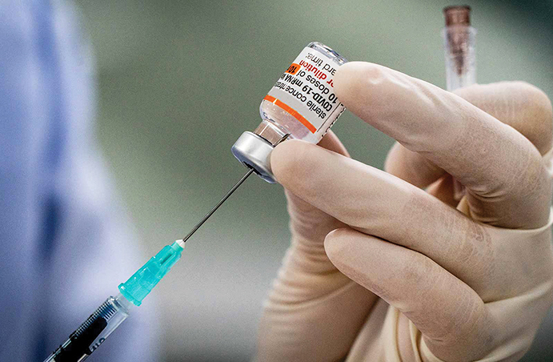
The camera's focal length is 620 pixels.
### how far away is the steel needle shaft from the camera in this shot
I need it in centimeters. Answer in JSON.
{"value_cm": 14.5}

### The glass vaccine vial nearer to the lens than the spot at pixel [512, 90]? Answer in JSON.
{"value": true}

### How far is it from the vial label at [309, 92] over to the aluminum crimp cap at [254, 154], in centimeters? Answer in JSON.
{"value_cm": 1.8}

